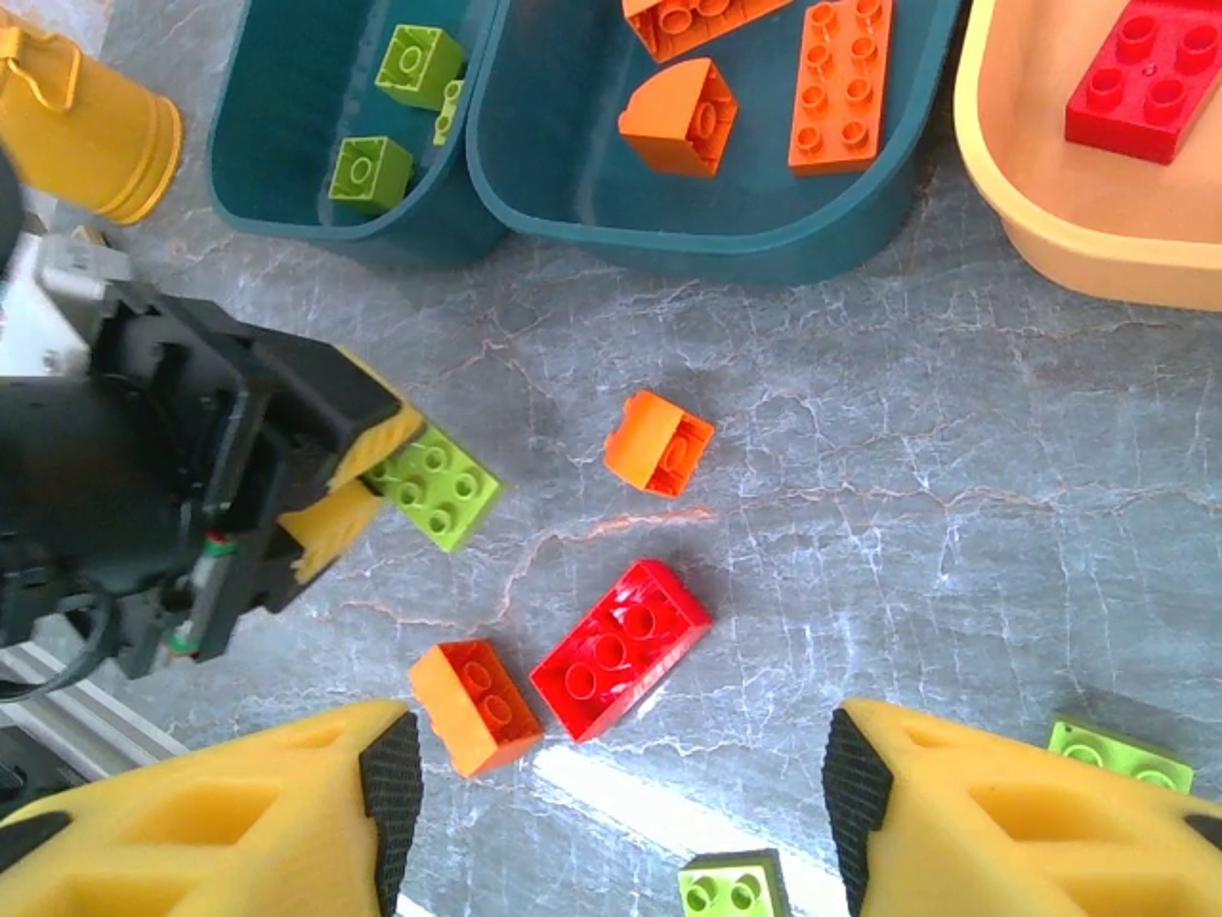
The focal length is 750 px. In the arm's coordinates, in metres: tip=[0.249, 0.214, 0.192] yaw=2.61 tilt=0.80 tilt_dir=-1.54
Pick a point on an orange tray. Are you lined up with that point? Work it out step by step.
Orange tray: pixel (1051, 186)
Where the gripper would land if lowered vertically: (879, 653)
Error right in the picture ≈ 0.065 m
Error up in the picture ≈ 0.147 m
Picture right, in the arm's axes = (cos(yaw), sin(yaw)) = (cos(2.61), sin(2.61)) = (-0.862, 0.507)
Picture up, in the arm's axes = (-sin(yaw), cos(yaw)) = (-0.507, -0.862)
Move = error right * picture right + error up * picture up = 0.065 * (-0.862, 0.507) + 0.147 * (-0.507, -0.862) = (-0.131, -0.094) m
New position = tip + move = (0.249, 0.214) + (-0.131, -0.094) = (0.118, 0.120) m
Distance to move = sqrt((-0.131)^2 + (-0.094)^2) = 0.161 m
Lined up (within 0.02 m)? 0.161 >= 0.02, so no
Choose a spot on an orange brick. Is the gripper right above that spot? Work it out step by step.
Orange brick: pixel (485, 725)
Where the gripper would land if lowered vertically: (879, 653)
Error right in the picture ≈ -0.137 m
Error up in the picture ≈ -0.028 m
Picture right, in the arm's axes = (cos(yaw), sin(yaw)) = (cos(2.61), sin(2.61)) = (-0.862, 0.507)
Picture up, in the arm's axes = (-sin(yaw), cos(yaw)) = (-0.507, -0.862)
Move = error right * picture right + error up * picture up = -0.137 * (-0.862, 0.507) + (-0.028) * (-0.507, -0.862) = (0.132, -0.045) m
New position = tip + move = (0.249, 0.214) + (0.132, -0.045) = (0.381, 0.169) m
Distance to move = sqrt(0.132^2 + (-0.045)^2) = 0.139 m
Lined up (within 0.02 m)? 0.139 >= 0.02, so no
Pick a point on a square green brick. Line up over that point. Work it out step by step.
Square green brick: pixel (1121, 755)
Where the gripper would land if lowered vertically: (879, 653)
Error right in the picture ≈ 0.064 m
Error up in the picture ≈ -0.024 m
Picture right, in the arm's axes = (cos(yaw), sin(yaw)) = (cos(2.61), sin(2.61)) = (-0.862, 0.507)
Picture up, in the arm's axes = (-sin(yaw), cos(yaw)) = (-0.507, -0.862)
Move = error right * picture right + error up * picture up = 0.064 * (-0.862, 0.507) + (-0.024) * (-0.507, -0.862) = (-0.043, 0.053) m
New position = tip + move = (0.249, 0.214) + (-0.043, 0.053) = (0.206, 0.267) m
Distance to move = sqrt((-0.043)^2 + 0.053^2) = 0.068 m
Lined up before moving (within 0.02 m)? 0.068 >= 0.02, so no
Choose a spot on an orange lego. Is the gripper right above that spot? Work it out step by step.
Orange lego: pixel (842, 67)
Where the gripper would land if lowered vertically: (879, 653)
Error right in the picture ≈ 0.005 m, after correcting for the viewing angle (in raw pixels, the point is left of the landing spot)
Error up in the picture ≈ 0.207 m
Picture right, in the arm's axes = (cos(yaw), sin(yaw)) = (cos(2.61), sin(2.61)) = (-0.862, 0.507)
Picture up, in the arm's axes = (-sin(yaw), cos(yaw)) = (-0.507, -0.862)
Move = error right * picture right + error up * picture up = 0.005 * (-0.862, 0.507) + 0.207 * (-0.507, -0.862) = (-0.109, -0.176) m
New position = tip + move = (0.249, 0.214) + (-0.109, -0.176) = (0.140, 0.038) m
Distance to move = sqrt((-0.109)^2 + (-0.176)^2) = 0.207 m
Lined up (within 0.02 m)? 0.207 >= 0.02, so no
